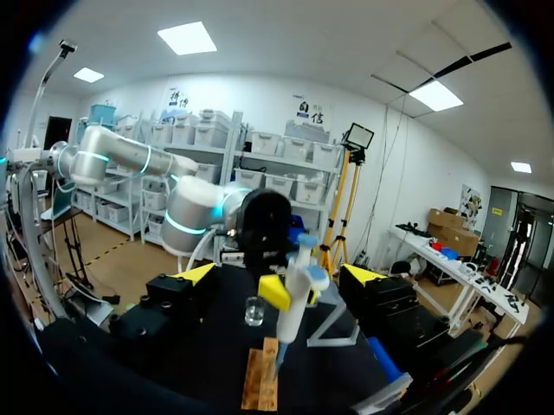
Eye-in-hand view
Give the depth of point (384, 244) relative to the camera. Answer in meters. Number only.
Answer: 2.55
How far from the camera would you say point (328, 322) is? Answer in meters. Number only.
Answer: 0.41
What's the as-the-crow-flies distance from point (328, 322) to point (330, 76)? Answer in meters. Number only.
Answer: 2.57
